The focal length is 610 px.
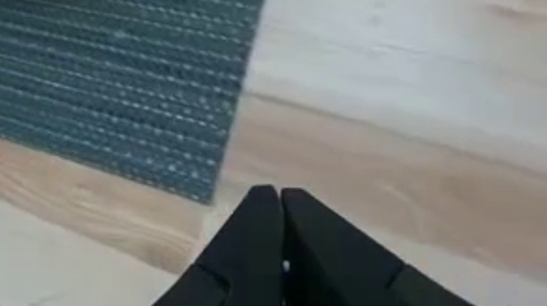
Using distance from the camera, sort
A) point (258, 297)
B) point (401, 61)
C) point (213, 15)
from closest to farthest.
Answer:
point (258, 297), point (401, 61), point (213, 15)

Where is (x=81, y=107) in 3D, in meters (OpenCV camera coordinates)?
(-0.085, -0.020, 0.263)

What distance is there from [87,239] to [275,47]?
114 millimetres

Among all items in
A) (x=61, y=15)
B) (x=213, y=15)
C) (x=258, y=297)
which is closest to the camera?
(x=258, y=297)

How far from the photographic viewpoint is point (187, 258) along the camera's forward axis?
245 mm

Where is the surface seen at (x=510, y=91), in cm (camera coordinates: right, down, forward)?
(8.1, -2.2, 21.8)

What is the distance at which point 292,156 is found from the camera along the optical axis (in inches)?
9.31

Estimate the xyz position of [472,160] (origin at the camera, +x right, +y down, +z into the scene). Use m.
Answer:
(0.069, 0.002, 0.219)

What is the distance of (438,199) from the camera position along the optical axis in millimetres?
222

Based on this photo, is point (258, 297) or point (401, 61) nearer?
point (258, 297)

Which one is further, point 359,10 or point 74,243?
point 74,243

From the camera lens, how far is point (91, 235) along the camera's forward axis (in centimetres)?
25.7

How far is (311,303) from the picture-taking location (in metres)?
0.08

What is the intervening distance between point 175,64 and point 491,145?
4.95 inches

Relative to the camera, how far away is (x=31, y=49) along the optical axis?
27.2 cm

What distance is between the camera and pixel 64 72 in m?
0.27

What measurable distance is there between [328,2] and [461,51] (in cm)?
5.3

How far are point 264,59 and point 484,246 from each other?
0.10 meters

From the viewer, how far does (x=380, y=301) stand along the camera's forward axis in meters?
0.07

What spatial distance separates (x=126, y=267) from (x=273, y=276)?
0.19m

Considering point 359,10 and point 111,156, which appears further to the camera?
point 111,156

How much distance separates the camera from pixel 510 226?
0.21 m
